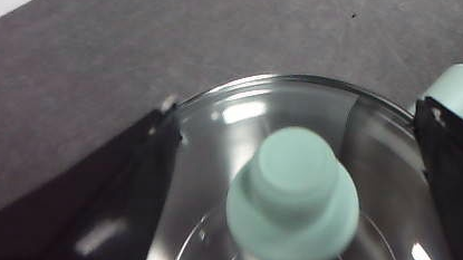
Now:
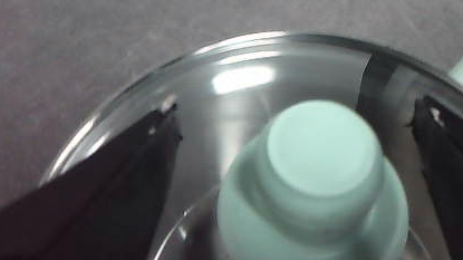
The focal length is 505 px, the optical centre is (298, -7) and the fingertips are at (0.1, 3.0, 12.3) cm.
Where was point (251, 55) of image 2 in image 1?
[254, 92]
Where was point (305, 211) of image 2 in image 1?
[283, 203]
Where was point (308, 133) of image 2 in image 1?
[287, 150]
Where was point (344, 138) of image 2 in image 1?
[311, 153]
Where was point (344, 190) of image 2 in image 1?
[310, 188]
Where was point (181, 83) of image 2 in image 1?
[198, 115]
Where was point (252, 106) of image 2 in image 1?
[255, 132]
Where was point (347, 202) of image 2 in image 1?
[312, 196]
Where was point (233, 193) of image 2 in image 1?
[236, 194]
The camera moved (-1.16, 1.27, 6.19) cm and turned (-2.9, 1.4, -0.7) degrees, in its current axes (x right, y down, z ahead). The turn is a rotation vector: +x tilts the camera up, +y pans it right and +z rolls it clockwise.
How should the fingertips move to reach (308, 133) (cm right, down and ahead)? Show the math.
Match in image 1: (287, 150)
Lens distortion: small
Corrected for the turn = (287, 150) rotated by (2.9, -1.4, 0.7) degrees = (273, 122)
Disparity in x = 273 − 308 = -35 px
Pixels from centre = 273 − 298 = -25 px
Depth = (focal length × move right − pixels from centre × move ahead) ÷ disparity = (505 × (-1.16) − (-25) × 6.19) ÷ (-35) = (-585.8 − (-154.75)) ÷ (-35) = -431.05 ÷ (-35) = 12.3 cm
Right of the camera = (x − centre x) × depth ÷ focal length = (308 − 298) × 12.3 ÷ 505 = 0.2 cm
Down from the camera = (y − centre y) × depth ÷ focal length = (133 − (-7)) × 12.3 ÷ 505 = 3.4 cm
From the fingertips = (right, down, depth) − fingertips = (0.2, 3.4, 12.3) − (0.1, 3.0, 12.3) = (0.1, 0.4, 0.0) cm
Between the fingers? yes
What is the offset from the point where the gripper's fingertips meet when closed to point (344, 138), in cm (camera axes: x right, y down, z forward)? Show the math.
Match in image 1: (311, 153)
Lens distortion: small
Corrected for the turn = (311, 153) rotated by (2.9, -1.4, 0.7) degrees = (297, 125)
Disparity in x = 297 − 344 = -47 px
Pixels from centre = 297 − 298 = -1 px
Depth = (focal length × move right − pixels from centre × move ahead) ÷ disparity = (505 × (-1.16) − (-1) × 6.19) ÷ (-47) = (-585.8 − (-6.19)) ÷ (-47) = -579.61 ÷ (-47) = 12.3 cm
Right of the camera = (x − centre x) × depth ÷ focal length = (344 − 298) × 12.3 ÷ 505 = 1.1 cm
Down from the camera = (y − centre y) × depth ÷ focal length = (138 − (-7)) × 12.3 ÷ 505 = 3.5 cm
From the fingertips = (right, down, depth) − fingertips = (1.1, 3.5, 12.3) − (0.1, 3.0, 12.3) = (1.0, 0.5, 0.0) cm
Between the fingers? yes
